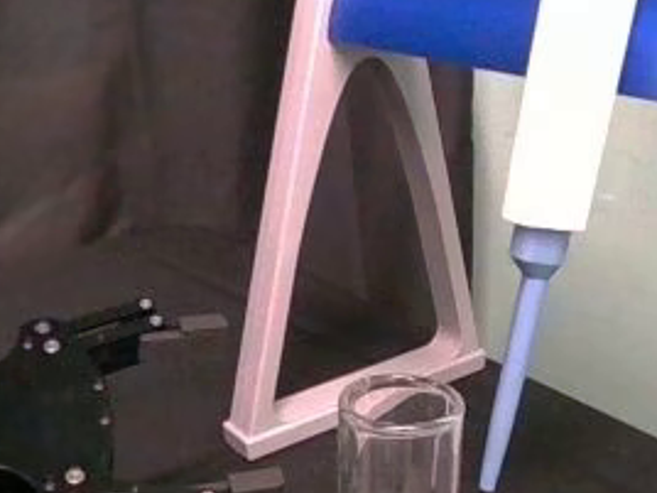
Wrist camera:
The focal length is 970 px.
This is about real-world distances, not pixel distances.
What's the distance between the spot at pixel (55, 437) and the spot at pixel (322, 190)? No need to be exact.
Around 66cm.

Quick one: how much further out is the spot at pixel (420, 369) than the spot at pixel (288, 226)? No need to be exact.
Around 10cm.

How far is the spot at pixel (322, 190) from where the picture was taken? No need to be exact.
Around 95cm.

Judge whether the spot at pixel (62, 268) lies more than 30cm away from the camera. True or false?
True.

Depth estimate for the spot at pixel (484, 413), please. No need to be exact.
Around 54cm.

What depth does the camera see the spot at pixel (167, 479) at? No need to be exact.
Around 48cm.

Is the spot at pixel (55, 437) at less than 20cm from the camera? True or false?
False.

